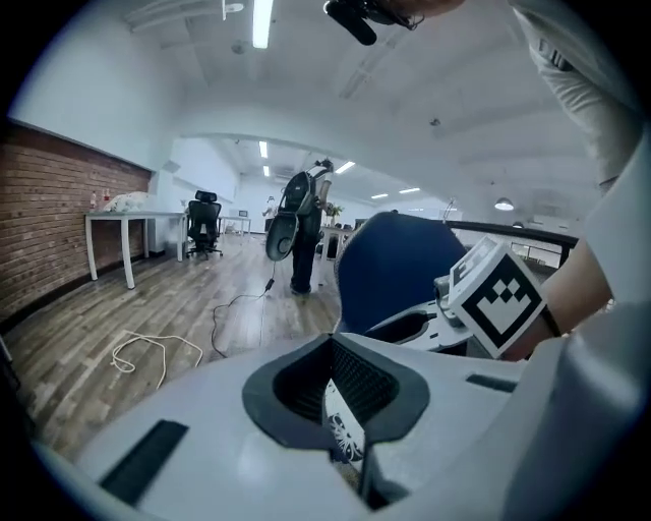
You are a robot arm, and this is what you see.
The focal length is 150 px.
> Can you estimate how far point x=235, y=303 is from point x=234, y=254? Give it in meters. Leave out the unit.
1.965
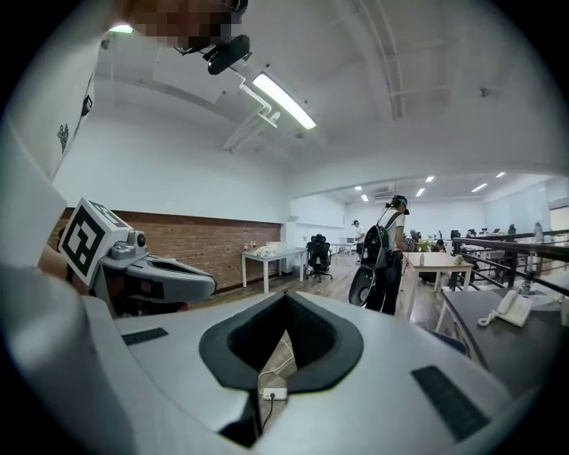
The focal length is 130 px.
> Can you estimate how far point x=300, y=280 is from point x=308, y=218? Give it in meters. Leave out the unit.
2.152
